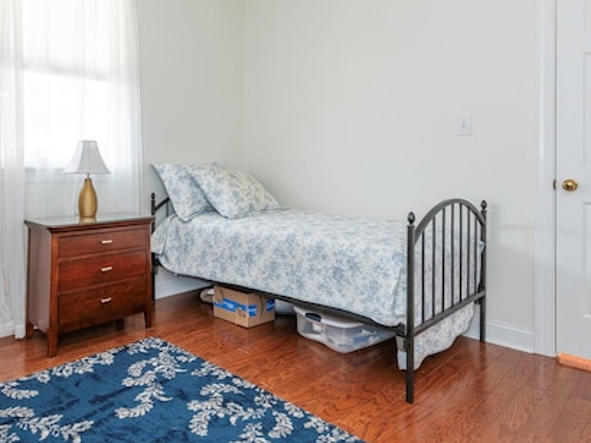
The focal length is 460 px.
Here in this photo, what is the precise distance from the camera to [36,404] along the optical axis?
2.06 meters

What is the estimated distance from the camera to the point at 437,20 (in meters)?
2.67

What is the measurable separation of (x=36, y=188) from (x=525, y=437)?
9.44 ft

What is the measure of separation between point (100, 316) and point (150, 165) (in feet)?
3.84

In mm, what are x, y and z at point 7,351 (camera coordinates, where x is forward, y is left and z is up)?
(2675, 1531, -681)

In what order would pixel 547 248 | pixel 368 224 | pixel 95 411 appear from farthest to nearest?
pixel 368 224 > pixel 547 248 > pixel 95 411

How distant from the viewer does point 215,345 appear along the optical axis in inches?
105

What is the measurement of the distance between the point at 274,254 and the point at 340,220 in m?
0.59

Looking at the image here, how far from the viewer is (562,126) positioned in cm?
225

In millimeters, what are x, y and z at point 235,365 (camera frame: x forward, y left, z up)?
(2410, 289, -710)

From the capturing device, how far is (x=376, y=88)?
3.04 metres

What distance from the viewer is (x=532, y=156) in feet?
7.69

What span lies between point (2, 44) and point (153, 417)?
7.31 feet

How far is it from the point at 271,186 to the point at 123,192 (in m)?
1.15

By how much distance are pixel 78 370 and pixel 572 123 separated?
108 inches

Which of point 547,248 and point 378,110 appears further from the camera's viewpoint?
point 378,110

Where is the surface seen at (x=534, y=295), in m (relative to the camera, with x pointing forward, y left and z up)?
(2.42, -1.28, -0.39)

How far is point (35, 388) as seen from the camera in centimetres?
220

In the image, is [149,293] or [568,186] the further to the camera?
[149,293]

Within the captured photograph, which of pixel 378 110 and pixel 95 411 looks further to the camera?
pixel 378 110

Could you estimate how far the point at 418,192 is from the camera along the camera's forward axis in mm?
2855

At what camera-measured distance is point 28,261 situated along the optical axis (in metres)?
2.86

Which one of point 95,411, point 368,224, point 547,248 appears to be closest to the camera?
point 95,411
